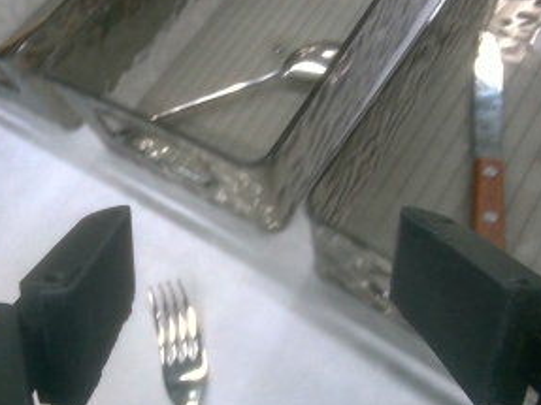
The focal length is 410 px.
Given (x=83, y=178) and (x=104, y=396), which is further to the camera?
(x=83, y=178)

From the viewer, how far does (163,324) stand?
226 mm

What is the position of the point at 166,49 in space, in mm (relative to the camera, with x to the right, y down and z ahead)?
(-80, -118, 310)

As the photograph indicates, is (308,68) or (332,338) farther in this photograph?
(308,68)

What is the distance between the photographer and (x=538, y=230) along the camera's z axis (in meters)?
0.224

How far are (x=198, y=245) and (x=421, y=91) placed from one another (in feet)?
0.520

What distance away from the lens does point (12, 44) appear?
14.00 inches

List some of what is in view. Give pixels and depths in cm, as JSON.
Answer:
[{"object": "knife", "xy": [487, 155], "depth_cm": 24.3}]

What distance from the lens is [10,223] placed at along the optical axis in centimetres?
27.0

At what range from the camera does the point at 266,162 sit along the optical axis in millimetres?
175

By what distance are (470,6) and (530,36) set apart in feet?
0.189

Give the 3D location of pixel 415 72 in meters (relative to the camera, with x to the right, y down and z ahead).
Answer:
(0.073, -0.066, 0.217)

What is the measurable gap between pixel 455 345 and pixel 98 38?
10.19 inches

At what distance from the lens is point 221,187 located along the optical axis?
0.700 ft

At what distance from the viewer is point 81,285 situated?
65 millimetres

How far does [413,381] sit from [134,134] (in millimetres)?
191

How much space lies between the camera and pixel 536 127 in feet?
0.826
